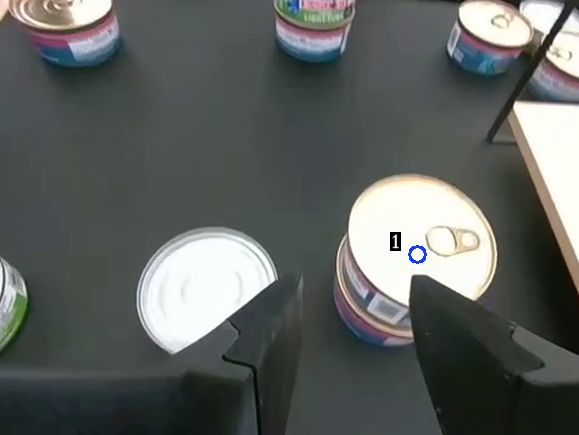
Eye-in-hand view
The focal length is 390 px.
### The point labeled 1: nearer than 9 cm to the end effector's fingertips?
no

